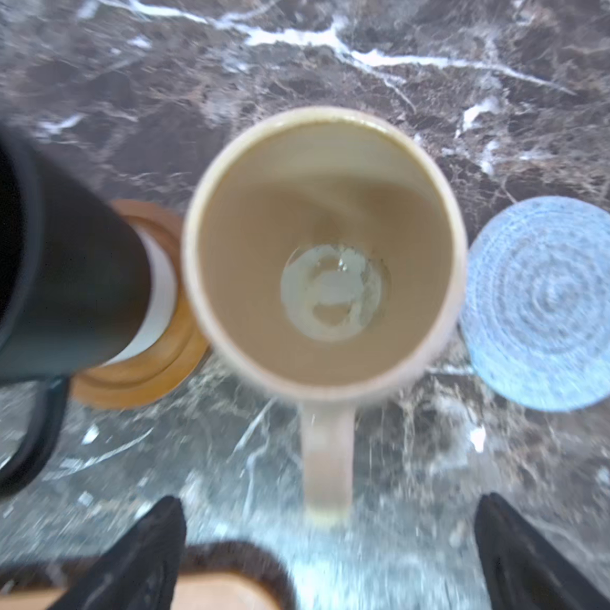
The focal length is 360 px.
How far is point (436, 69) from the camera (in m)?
0.210
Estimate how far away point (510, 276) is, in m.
0.194
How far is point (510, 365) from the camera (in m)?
0.190
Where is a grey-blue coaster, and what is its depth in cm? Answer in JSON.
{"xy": [559, 307], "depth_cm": 19.1}
